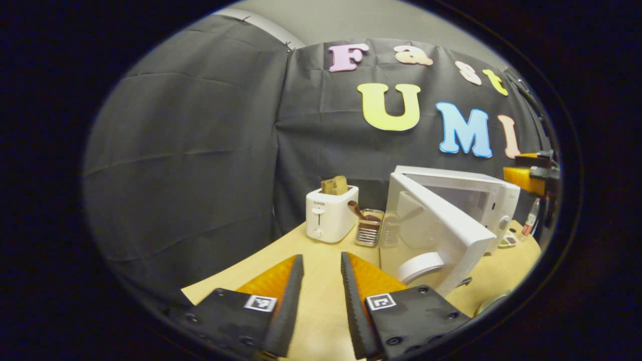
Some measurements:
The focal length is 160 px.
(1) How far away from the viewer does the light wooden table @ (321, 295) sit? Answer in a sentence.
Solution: The distance from the camera to the light wooden table @ (321, 295) comes out to 27.1 centimetres.
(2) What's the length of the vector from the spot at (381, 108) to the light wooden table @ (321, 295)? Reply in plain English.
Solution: Straight-line distance, the spot at (381, 108) to the light wooden table @ (321, 295): 90.2 centimetres.
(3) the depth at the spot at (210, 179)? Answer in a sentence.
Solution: By my estimate, the spot at (210, 179) is 55.9 centimetres from the camera.
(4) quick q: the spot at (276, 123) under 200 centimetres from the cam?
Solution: yes
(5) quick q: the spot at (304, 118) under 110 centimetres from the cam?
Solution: yes
